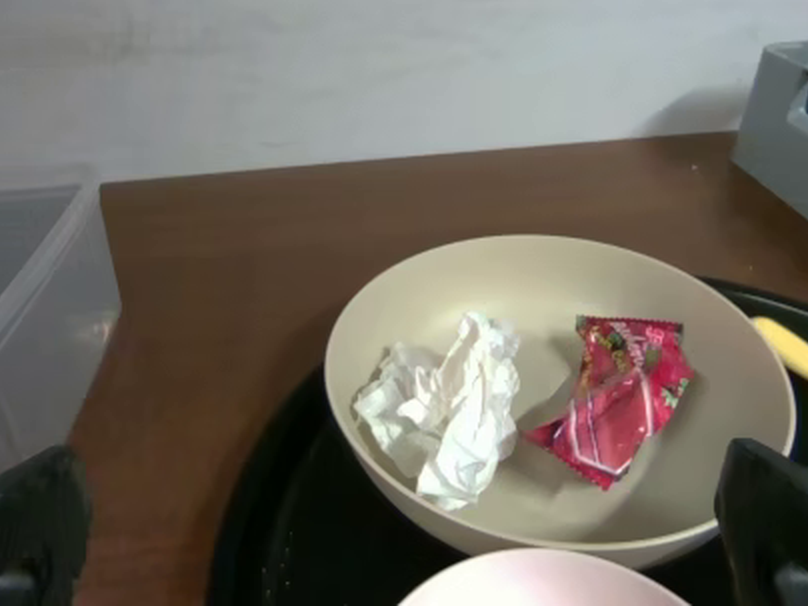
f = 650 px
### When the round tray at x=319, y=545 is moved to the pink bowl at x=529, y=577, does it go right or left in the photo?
right

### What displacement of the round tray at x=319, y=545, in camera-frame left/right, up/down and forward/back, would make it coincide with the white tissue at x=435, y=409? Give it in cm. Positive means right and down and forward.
[+4.9, -5.4, +1.3]

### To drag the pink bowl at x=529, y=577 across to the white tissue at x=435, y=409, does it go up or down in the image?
up

